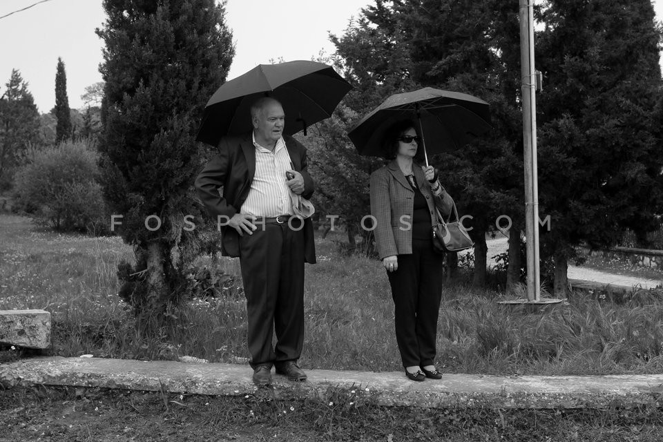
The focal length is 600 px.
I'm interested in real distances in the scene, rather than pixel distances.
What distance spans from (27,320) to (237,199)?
1.71 meters

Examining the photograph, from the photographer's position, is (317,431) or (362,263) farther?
(362,263)

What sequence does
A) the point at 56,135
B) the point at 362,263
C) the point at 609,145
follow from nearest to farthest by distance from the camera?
the point at 609,145 < the point at 362,263 < the point at 56,135

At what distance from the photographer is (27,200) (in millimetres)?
23438

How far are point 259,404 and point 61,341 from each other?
1.98 m

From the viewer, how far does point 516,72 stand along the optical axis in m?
8.65

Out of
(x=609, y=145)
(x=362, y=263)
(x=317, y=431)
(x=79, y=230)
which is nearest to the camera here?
(x=317, y=431)

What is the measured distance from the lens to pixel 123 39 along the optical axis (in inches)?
187

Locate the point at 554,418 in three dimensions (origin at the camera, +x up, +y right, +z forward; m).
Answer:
(-1.16, 1.31, 3.51)

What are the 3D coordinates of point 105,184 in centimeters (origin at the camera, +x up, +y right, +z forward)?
(30, -181, 477)

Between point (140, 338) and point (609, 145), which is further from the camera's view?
point (609, 145)

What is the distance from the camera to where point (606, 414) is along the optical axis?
3.51m

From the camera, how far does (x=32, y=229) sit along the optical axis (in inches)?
901

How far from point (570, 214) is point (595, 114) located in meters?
1.32

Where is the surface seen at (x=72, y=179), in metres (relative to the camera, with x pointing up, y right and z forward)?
(1.62, -10.20, 23.42)

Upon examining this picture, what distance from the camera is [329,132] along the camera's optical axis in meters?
14.9

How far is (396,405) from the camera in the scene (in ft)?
11.6

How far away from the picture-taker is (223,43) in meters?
5.19

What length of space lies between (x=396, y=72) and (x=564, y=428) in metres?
11.8

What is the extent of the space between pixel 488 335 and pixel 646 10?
29.1ft

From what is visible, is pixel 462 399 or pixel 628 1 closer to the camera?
pixel 462 399

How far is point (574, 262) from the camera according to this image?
8469 millimetres

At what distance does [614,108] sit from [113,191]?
614cm
